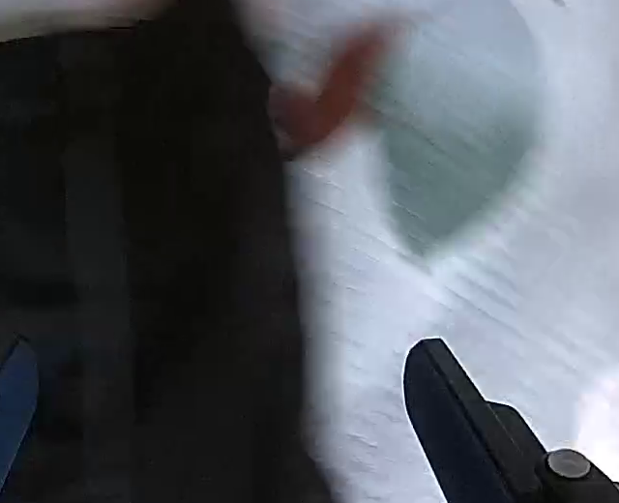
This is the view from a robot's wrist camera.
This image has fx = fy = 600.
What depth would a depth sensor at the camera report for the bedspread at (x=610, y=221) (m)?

0.195 m

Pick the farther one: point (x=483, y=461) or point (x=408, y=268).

point (x=408, y=268)

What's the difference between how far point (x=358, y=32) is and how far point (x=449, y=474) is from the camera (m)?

0.137 m

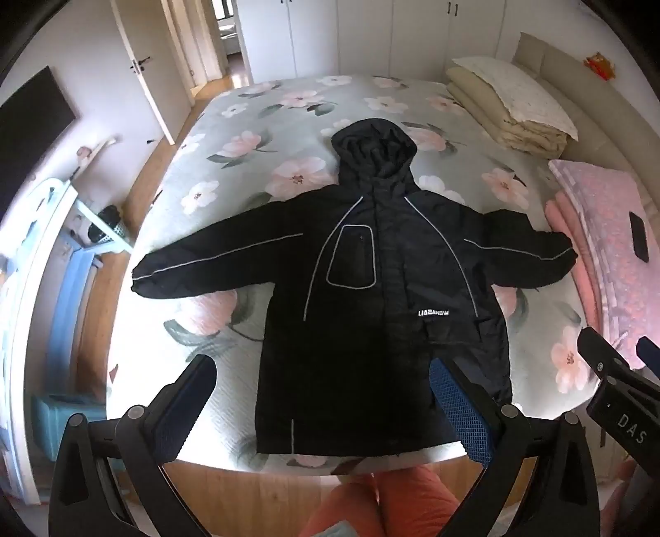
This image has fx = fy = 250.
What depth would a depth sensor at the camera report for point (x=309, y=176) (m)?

0.718 m

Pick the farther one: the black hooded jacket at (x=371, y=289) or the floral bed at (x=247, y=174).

the floral bed

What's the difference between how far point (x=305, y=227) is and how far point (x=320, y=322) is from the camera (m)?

0.102 m

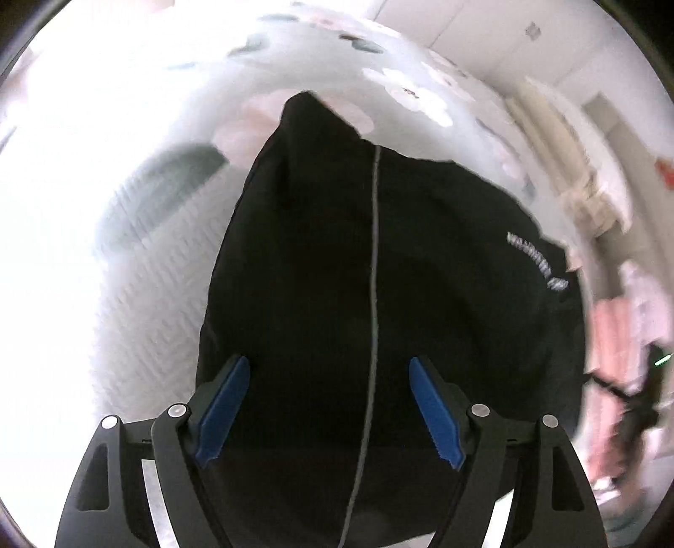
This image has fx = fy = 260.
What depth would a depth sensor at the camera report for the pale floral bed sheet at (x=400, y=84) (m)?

0.380 m

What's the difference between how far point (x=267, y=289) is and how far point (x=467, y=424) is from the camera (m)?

0.067 m

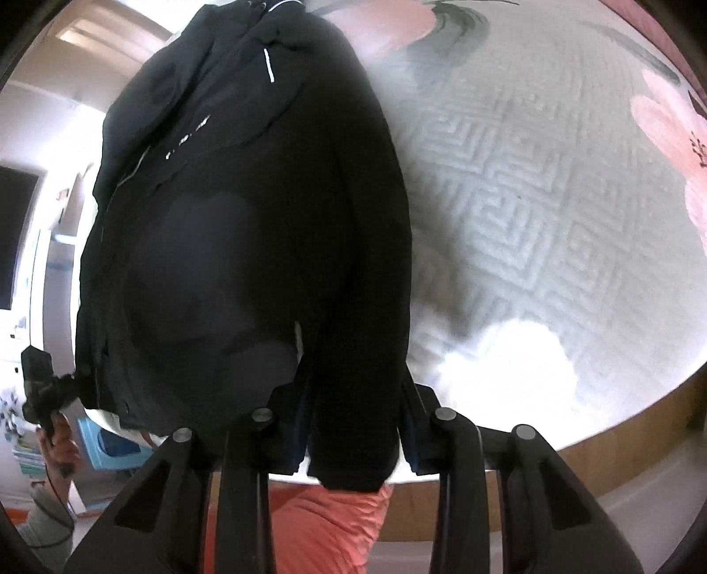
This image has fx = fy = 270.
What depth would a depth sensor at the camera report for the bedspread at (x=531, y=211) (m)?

0.109 m

